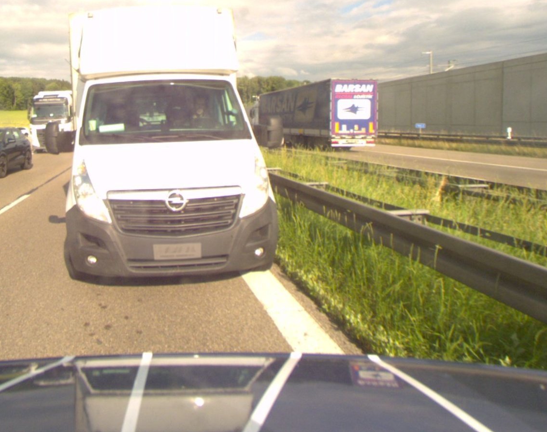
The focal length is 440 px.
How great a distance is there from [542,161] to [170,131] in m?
21.5

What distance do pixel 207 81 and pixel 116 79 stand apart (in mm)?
1018

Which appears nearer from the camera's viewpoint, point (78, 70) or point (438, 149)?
point (78, 70)

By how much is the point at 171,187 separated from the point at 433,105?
41.2 m

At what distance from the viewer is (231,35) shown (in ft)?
18.8

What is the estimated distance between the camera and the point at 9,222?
7024mm

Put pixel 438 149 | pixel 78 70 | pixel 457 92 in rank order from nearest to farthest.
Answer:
pixel 78 70 → pixel 438 149 → pixel 457 92

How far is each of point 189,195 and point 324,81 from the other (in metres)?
23.0

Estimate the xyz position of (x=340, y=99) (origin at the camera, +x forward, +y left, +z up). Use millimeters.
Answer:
(23675, -3174, 5959)

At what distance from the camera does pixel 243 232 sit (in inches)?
153

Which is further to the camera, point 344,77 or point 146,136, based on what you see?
point 344,77

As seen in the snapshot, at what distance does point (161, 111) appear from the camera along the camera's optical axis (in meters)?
5.51

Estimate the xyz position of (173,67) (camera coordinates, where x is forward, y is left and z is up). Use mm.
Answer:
(4605, 1100, 1609)

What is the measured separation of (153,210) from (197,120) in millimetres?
2133

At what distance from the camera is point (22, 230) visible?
6527 mm

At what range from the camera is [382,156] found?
942 inches

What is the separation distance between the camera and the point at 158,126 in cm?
493

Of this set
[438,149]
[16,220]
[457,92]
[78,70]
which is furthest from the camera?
[457,92]

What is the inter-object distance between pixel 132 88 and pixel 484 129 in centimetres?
3612

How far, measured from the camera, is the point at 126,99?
15.1 ft

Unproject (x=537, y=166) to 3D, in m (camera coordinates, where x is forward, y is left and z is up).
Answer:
(19.94, -9.36, 2.10)

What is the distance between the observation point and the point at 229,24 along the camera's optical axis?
5.72 meters
